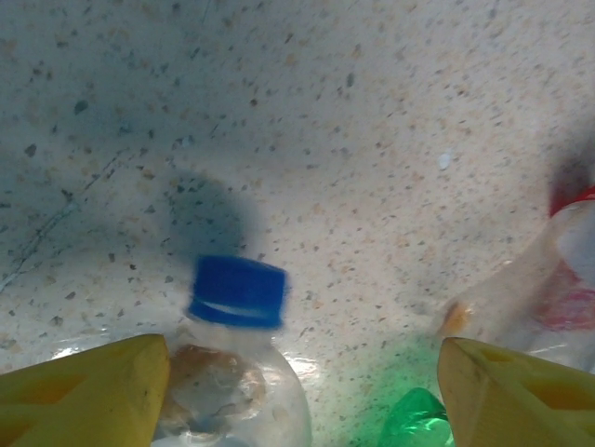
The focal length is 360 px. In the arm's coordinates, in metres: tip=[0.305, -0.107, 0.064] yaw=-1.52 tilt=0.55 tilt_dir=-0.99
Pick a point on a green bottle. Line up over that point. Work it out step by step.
Green bottle: pixel (418, 421)
Spot straight below the gripper: (238, 287)
Offset right in the picture ~ 0.083 m
Offset up in the picture ~ -0.079 m
Picture right, in the arm's axes = (cos(yaw), sin(yaw)) = (cos(-1.52), sin(-1.52)) = (0.051, -0.999)
Picture up, in the arm's axes = (-sin(yaw), cos(yaw)) = (0.999, 0.051)
Move = offset right * picture right + offset up * picture up = 0.083 * (0.051, -0.999) + (-0.079) * (0.999, 0.051) = (-0.075, -0.087) m
New position = tip + move = (0.305, -0.107) + (-0.075, -0.087) = (0.230, -0.194) m
Length of the move = sqrt((-0.075)**2 + (-0.087)**2) = 0.115 m
Already lined up (within 0.02 m)? 0.115 >= 0.02, so no
